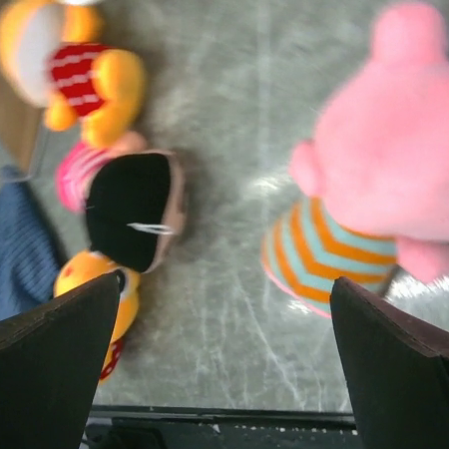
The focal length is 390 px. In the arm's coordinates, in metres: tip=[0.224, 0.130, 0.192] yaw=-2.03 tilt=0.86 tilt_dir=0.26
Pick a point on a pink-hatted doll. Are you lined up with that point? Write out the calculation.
Pink-hatted doll: pixel (409, 169)
Going straight down, the gripper lands at: (345, 228)
Offset right in the picture ≈ 0.036 m
Offset up in the picture ≈ 0.039 m
Picture right, in the arm's axes = (cos(yaw), sin(yaw)) = (cos(-2.03), sin(-2.03)) = (-0.443, -0.896)
Picture up, in the arm's axes = (-sin(yaw), cos(yaw)) = (0.896, -0.443)
Move = offset right * picture right + offset up * picture up = 0.036 * (-0.443, -0.896) + 0.039 * (0.896, -0.443) = (0.019, -0.050) m
Goal = tip + move = (0.224, 0.130) + (0.019, -0.050) = (0.243, 0.080) m
Length of the move = sqrt(0.019^2 + (-0.050)^2) = 0.053 m
Lined up (within 0.02 m)? 0.053 >= 0.02, so no
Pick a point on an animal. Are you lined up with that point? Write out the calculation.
Animal: pixel (87, 82)
Going straight down, the gripper lands at: (345, 228)
Offset right in the picture ≈ -0.270 m
Offset up in the picture ≈ 0.103 m
Picture right, in the arm's axes = (cos(yaw), sin(yaw)) = (cos(-2.03), sin(-2.03)) = (-0.443, -0.896)
Picture up, in the arm's axes = (-sin(yaw), cos(yaw)) = (0.896, -0.443)
Move = offset right * picture right + offset up * picture up = -0.270 * (-0.443, -0.896) + 0.103 * (0.896, -0.443) = (0.212, 0.196) m
Goal = tip + move = (0.224, 0.130) + (0.212, 0.196) = (0.436, 0.326) m
Length of the move = sqrt(0.212^2 + 0.196^2) = 0.289 m
Lined up (within 0.02 m)? 0.289 >= 0.02, so no
